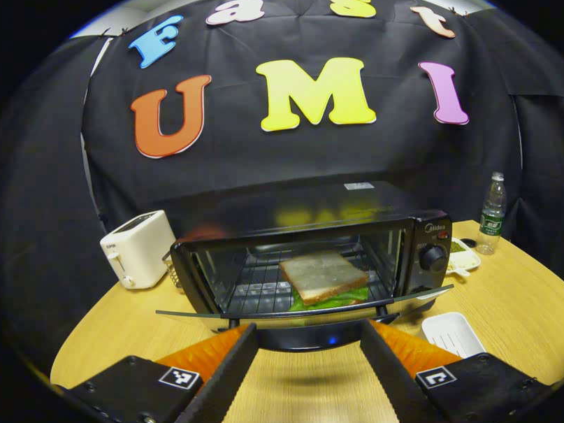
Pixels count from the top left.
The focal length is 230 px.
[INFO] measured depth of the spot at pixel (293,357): 24.2 cm
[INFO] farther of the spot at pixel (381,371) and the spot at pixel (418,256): The spot at pixel (418,256)
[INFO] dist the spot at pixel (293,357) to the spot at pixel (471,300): 31.6 cm
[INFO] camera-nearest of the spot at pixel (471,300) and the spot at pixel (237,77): The spot at pixel (471,300)
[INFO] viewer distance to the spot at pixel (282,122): 61.7 cm
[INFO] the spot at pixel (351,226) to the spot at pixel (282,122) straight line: 52.0 cm
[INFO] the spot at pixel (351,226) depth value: 21.2 cm
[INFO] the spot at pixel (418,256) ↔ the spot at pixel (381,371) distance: 17.3 cm
